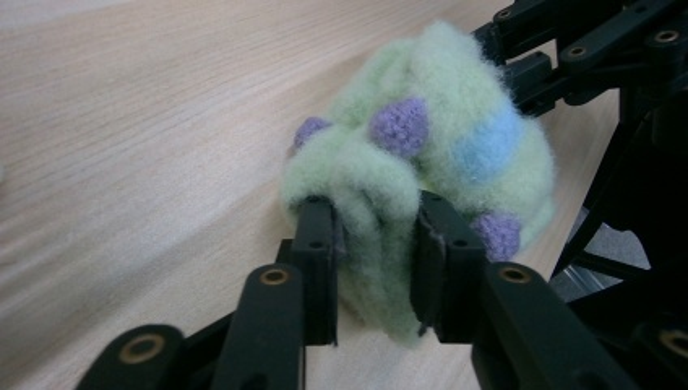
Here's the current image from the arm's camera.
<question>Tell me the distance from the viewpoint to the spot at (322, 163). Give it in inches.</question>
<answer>3.6 inches.</answer>
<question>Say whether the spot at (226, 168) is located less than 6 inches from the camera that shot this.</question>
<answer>yes</answer>
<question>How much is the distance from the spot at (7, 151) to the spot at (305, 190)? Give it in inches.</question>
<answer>They're about 3.0 inches apart.</answer>
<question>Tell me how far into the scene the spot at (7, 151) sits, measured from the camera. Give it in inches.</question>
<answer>About 3.5 inches.</answer>
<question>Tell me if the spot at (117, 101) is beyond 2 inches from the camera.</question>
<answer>yes</answer>
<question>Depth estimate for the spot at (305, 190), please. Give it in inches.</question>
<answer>Somewhere near 3.6 inches.</answer>
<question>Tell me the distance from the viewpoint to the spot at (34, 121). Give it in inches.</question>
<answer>The spot at (34, 121) sits about 3.7 inches away.</answer>
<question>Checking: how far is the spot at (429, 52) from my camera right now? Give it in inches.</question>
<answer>It's roughly 4.3 inches from the lens.</answer>
